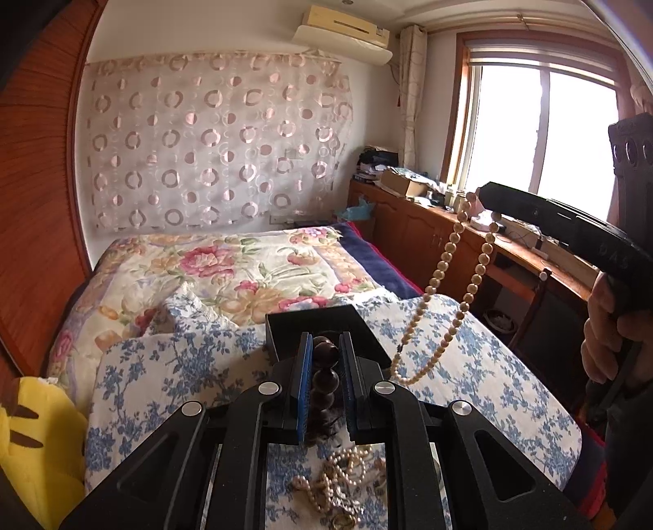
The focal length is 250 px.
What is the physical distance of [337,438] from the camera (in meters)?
0.238

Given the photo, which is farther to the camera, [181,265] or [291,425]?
[181,265]

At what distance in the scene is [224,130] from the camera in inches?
61.76

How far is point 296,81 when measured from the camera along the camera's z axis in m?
1.562

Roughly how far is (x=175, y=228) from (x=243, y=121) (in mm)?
1021

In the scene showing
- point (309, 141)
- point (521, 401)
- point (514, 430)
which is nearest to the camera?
point (514, 430)

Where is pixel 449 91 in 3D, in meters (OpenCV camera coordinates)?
(1.021, -1.541, 1.470)

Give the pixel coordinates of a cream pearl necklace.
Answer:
(434, 282)

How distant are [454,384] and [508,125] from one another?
6.457 feet

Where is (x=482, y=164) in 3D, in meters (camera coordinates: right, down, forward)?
(1.248, -0.908, 1.576)

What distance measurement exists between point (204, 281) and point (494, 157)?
2.081 meters

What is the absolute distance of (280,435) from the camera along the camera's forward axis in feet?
0.215

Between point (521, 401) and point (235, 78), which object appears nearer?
point (521, 401)

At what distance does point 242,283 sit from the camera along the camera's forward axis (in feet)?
3.131

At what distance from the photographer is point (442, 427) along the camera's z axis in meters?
0.063

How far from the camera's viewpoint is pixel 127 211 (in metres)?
1.494

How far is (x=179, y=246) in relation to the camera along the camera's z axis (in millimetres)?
1143

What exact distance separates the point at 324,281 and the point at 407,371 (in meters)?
0.741
